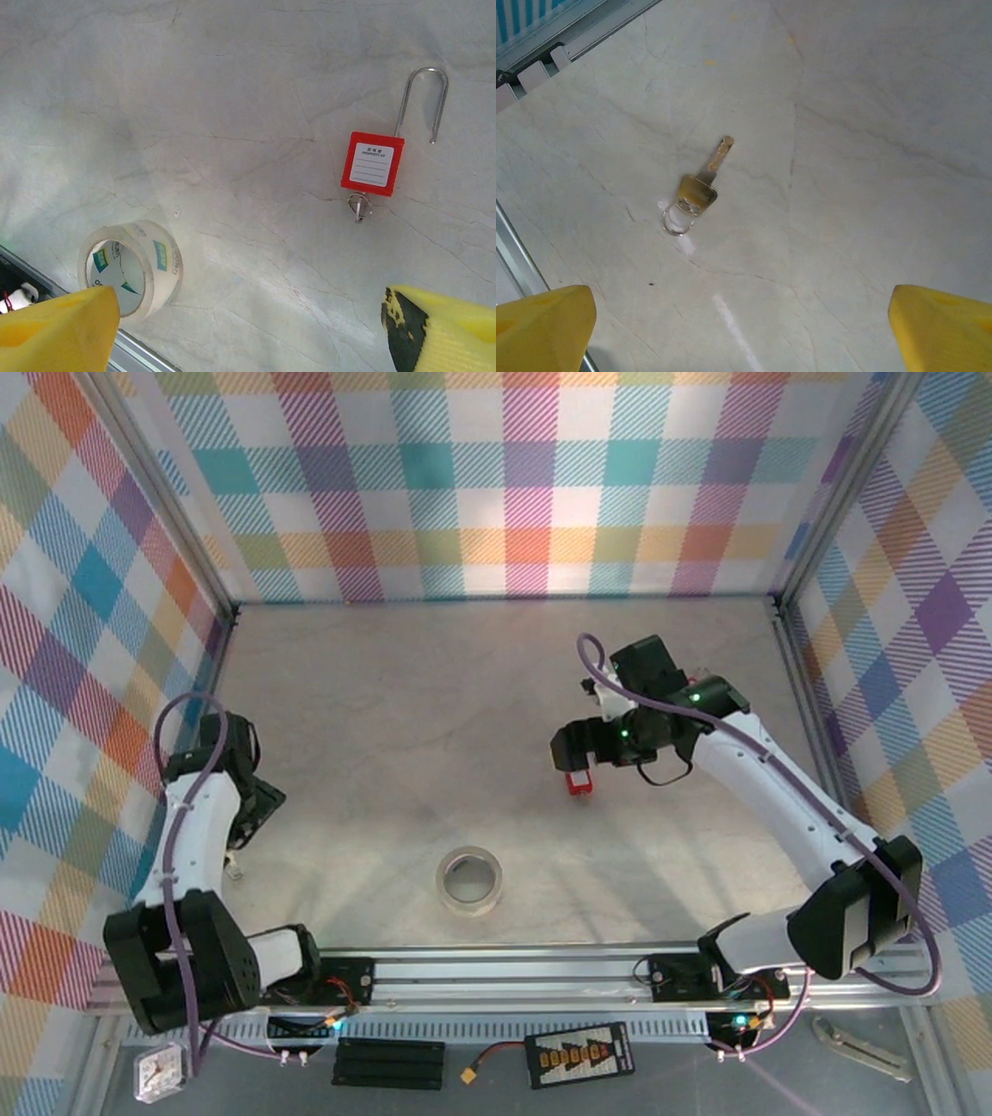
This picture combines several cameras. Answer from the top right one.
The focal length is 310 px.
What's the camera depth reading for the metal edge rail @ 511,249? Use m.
0.206 m

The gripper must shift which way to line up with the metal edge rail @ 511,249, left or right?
left

